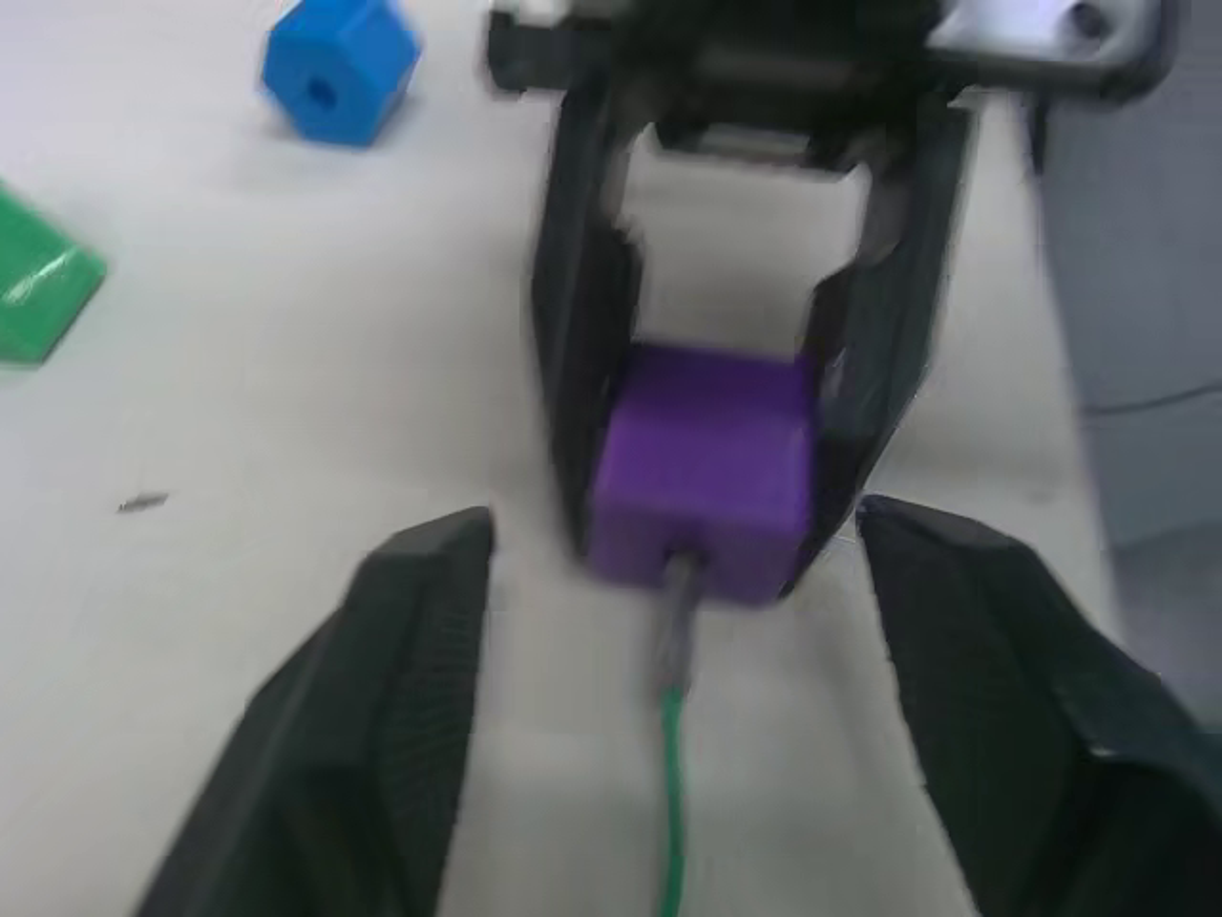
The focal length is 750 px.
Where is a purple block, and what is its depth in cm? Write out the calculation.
Location: (701, 469)
Opposite edges: (598, 462), (812, 486)
Span in pixels = sqrt((812 - 598)**2 + (486 - 462)**2) = 215 px
Physical span ~ 3.1 cm
Depth = focal length * physical span / span in pixels = 750 * 3.1 / 215 = 10.8 cm
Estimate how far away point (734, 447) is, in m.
0.109
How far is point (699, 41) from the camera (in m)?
0.103
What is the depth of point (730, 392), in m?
0.115
